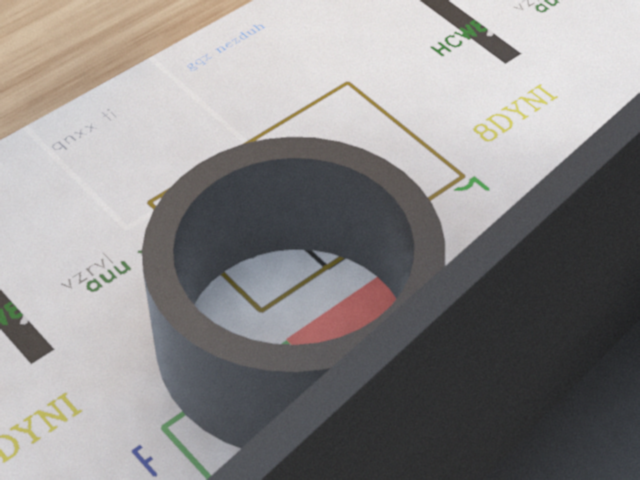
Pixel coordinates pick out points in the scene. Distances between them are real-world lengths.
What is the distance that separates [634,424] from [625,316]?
3.6 cm

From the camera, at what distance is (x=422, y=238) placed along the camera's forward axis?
0.461m

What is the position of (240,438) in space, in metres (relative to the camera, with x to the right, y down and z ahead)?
(-0.025, 0.063, 0.462)

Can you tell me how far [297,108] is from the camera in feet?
1.855

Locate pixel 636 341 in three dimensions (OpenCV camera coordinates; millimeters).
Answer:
(106, 34, 490)

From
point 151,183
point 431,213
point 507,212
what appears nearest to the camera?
point 507,212

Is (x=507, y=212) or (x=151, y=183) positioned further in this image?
(x=151, y=183)

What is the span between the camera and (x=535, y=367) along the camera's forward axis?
43.4 centimetres

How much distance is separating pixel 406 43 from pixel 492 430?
206 millimetres

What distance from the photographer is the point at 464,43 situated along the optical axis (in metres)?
0.589

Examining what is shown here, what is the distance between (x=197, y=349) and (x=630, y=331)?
0.501 ft

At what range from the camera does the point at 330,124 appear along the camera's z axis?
1.837 feet

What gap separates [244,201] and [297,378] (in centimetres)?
8.5

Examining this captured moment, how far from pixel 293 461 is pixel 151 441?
0.147 meters

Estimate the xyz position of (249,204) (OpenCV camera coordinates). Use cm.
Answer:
(-2.4, -1.2, 49.6)

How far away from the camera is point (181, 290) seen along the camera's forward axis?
1.469 ft

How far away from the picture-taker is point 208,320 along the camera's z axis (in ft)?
1.445

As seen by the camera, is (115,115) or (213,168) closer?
(213,168)

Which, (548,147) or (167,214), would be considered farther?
(548,147)

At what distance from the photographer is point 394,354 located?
344 millimetres

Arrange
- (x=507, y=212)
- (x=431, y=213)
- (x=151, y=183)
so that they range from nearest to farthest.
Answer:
(x=507, y=212), (x=431, y=213), (x=151, y=183)

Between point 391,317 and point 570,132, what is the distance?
228 millimetres

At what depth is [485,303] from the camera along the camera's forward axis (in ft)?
1.218
